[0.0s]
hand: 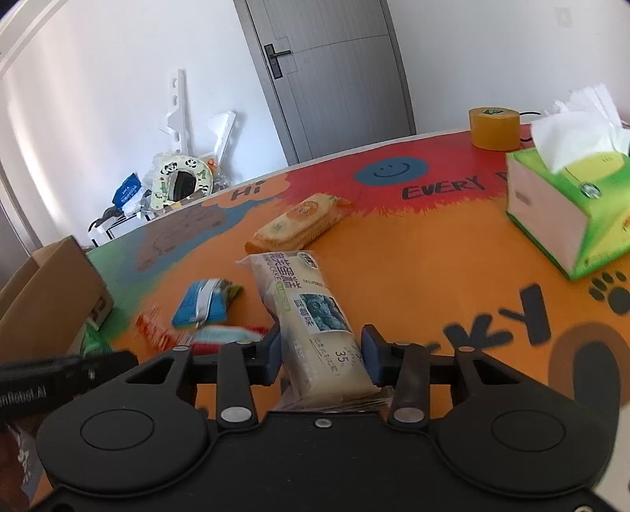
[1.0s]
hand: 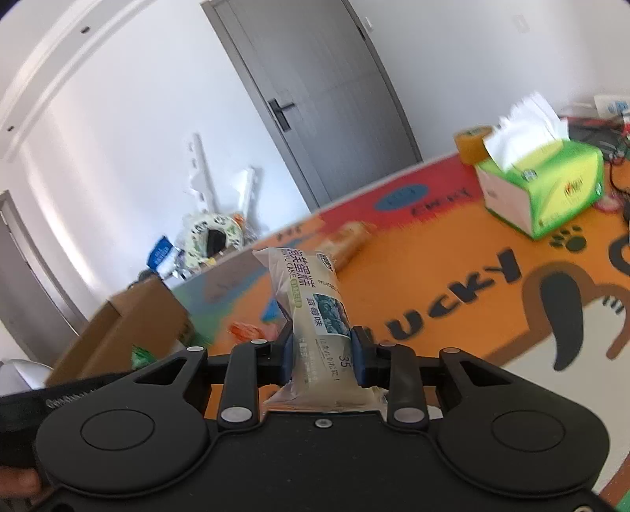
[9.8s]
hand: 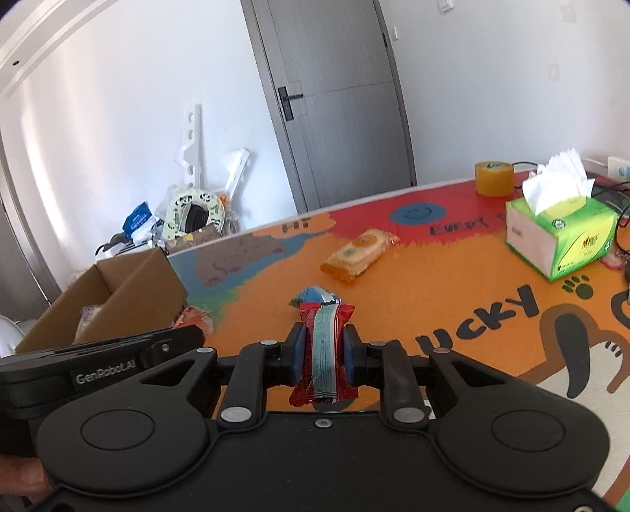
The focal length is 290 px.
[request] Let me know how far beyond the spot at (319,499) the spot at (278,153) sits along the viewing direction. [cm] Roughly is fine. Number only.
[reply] 178
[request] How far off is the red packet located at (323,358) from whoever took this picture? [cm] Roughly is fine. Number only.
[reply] 12
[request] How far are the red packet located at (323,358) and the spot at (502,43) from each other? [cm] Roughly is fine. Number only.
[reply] 109
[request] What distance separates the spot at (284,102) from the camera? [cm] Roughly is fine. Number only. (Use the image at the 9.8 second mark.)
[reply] 167
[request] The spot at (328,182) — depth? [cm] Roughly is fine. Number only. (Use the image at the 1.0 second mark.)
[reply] 195
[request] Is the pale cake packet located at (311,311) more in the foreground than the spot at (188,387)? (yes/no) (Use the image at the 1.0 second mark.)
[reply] No.
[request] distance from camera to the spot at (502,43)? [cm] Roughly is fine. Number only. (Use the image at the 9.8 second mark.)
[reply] 63
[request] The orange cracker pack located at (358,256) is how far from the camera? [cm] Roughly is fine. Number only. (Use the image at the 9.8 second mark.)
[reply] 35
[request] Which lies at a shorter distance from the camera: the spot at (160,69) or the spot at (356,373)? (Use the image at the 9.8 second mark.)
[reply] spot at (356,373)
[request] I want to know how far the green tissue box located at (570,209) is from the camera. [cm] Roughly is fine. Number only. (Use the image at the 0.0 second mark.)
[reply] 13
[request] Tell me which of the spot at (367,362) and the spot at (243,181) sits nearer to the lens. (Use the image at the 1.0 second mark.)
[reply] spot at (367,362)
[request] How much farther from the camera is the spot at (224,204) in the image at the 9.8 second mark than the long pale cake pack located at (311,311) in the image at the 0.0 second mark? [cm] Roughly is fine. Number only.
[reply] 152
